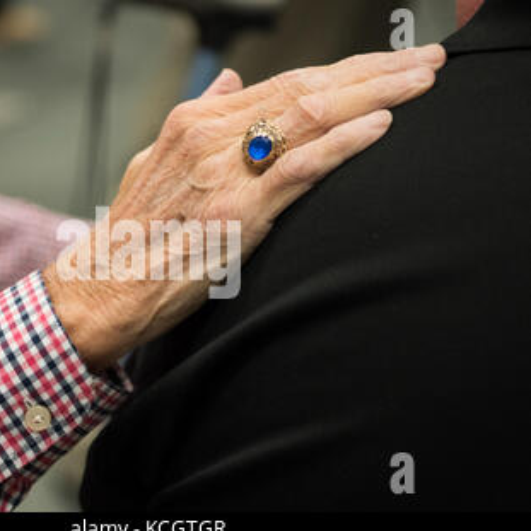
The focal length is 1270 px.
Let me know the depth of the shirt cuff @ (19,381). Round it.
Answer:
about 0.57 m
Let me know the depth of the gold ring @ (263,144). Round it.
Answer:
about 0.55 m
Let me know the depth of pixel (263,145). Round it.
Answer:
about 0.55 m
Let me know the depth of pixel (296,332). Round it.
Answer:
about 0.54 m
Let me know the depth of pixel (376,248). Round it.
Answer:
about 0.53 m
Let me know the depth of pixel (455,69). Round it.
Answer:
about 0.55 m
